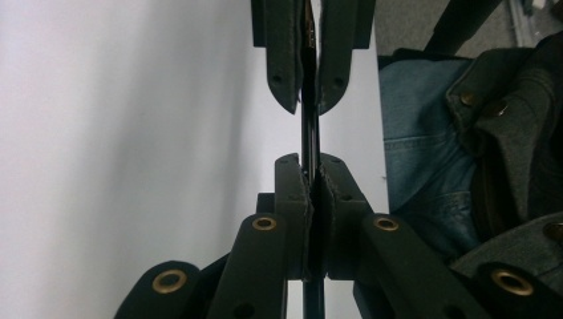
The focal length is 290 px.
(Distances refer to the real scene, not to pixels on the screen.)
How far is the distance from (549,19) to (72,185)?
1.38 meters

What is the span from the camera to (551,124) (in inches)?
8.02

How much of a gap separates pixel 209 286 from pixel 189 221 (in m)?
0.11

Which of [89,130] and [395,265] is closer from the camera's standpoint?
[395,265]

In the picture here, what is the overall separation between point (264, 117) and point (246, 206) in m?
0.06

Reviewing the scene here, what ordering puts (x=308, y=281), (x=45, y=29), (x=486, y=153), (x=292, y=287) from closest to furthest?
(x=308, y=281)
(x=292, y=287)
(x=45, y=29)
(x=486, y=153)

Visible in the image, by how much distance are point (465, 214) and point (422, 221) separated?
35 mm

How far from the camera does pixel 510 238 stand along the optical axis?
0.649 ft

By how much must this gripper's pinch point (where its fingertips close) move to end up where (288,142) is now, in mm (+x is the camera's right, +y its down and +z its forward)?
(-5, -17, 67)

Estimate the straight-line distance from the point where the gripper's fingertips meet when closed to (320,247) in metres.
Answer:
0.03

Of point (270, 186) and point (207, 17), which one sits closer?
point (270, 186)

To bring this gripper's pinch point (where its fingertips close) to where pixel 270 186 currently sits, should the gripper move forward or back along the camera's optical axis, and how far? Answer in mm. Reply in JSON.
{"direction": "forward", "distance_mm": 59}

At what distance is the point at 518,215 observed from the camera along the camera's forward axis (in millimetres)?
210

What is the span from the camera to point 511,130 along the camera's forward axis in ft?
0.66

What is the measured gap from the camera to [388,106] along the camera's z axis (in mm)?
285

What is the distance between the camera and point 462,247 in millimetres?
238

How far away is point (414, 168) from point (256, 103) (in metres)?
0.17

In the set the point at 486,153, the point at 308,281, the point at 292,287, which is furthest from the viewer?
the point at 486,153

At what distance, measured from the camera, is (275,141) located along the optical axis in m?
0.18

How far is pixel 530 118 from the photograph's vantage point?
20.0 cm

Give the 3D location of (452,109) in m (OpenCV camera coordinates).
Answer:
(0.158, -0.045, 0.262)

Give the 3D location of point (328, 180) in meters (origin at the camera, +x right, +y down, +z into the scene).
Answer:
(0.015, 0.006, 0.088)

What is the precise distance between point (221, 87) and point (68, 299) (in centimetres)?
14.5

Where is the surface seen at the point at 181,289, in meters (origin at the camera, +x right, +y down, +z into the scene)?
(-0.019, 0.024, 0.054)

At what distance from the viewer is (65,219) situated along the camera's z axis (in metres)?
0.16

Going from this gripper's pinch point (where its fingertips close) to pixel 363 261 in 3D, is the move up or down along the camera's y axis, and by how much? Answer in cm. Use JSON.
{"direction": "down", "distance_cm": 1.9}

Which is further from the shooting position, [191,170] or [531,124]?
[531,124]
